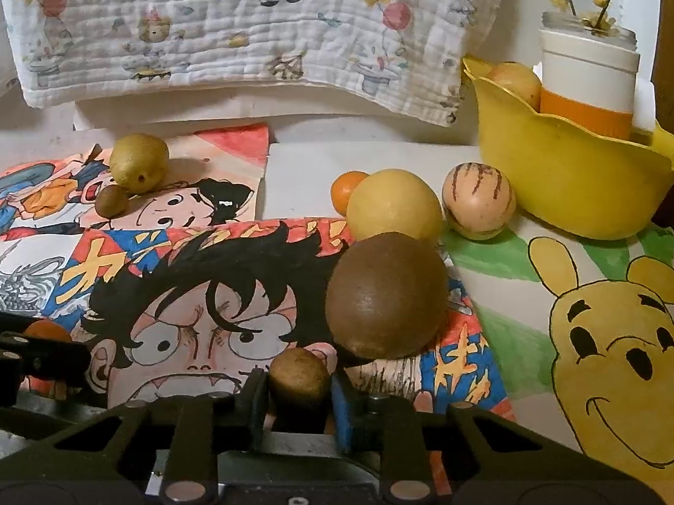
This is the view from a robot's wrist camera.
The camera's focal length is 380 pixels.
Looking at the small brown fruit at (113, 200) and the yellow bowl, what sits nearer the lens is the yellow bowl.
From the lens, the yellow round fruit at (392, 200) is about 20.1 cm away.
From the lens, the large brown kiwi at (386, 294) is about 16.2 cm away.
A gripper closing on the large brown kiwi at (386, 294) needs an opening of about 5.7 cm.
